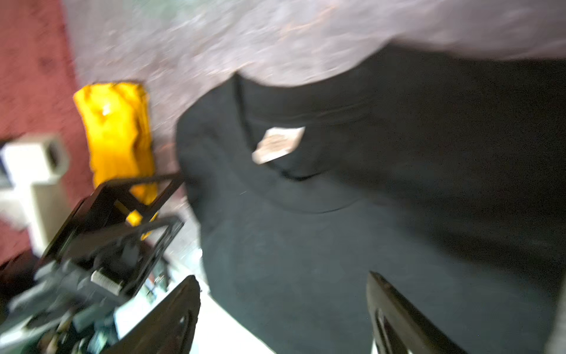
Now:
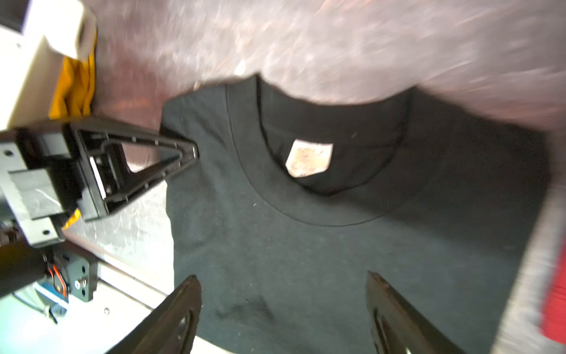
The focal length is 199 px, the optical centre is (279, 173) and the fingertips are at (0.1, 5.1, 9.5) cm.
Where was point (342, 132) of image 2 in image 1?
[314, 110]
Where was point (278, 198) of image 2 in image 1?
[261, 185]
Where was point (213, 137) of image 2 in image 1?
[208, 136]
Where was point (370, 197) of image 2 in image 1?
[348, 177]
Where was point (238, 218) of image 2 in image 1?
[232, 206]
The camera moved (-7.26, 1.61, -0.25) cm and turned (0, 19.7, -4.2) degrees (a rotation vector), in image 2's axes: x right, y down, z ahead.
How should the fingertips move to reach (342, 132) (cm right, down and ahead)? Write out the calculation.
Same point in image 1: (314, 110)
Lens distortion: small
With the camera's turn undone = (314, 110) rotated by (0, -19.7, 4.2) degrees = (249, 110)
Parallax in x = 249 - 342 = -93 px
Pixels from centre = 249 - 279 = -30 px
Depth = (focal length * move right - pixels from centre * move ahead) / parallax = (199 * (-7.26) - (-30) * (-0.25)) / (-93) = (-1444.74 - 7.5) / (-93) = -1452.24 / (-93) = 15.6 cm
Right of the camera = (x - centre x) * depth / focal length = (342 - 279) * 15.6 / 199 = 4.9 cm
Down from the camera = (y - centre y) * depth / focal length = (132 - 173) * 15.6 / 199 = -3.2 cm
From the fingertips = (right, down, depth) - fingertips = (4.9, -3.2, 15.6) - (0.1, 5.1, 9.5) = (4.8, -8.3, 6.1) cm
Would the fingertips close on that exact spot? no
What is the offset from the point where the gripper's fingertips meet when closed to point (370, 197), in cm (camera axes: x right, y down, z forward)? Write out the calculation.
Same point in image 1: (348, 177)
Lens distortion: small
With the camera's turn undone = (348, 177) rotated by (0, -19.7, 4.2) degrees = (277, 179)
Parallax in x = 277 - 370 = -93 px
Pixels from centre = 277 - 279 = -2 px
Depth = (focal length * move right - pixels from centre * move ahead) / parallax = (199 * (-7.26) - (-2) * (-0.25)) / (-93) = (-1444.74 - 0.5) / (-93) = -1445.24 / (-93) = 15.5 cm
Right of the camera: about 7.1 cm
Down from the camera: about 1.7 cm
From the fingertips = (right, down, depth) - fingertips = (7.1, 1.7, 15.5) - (0.1, 5.1, 9.5) = (7.0, -3.4, 6.0) cm
Would the fingertips close on that exact spot? no
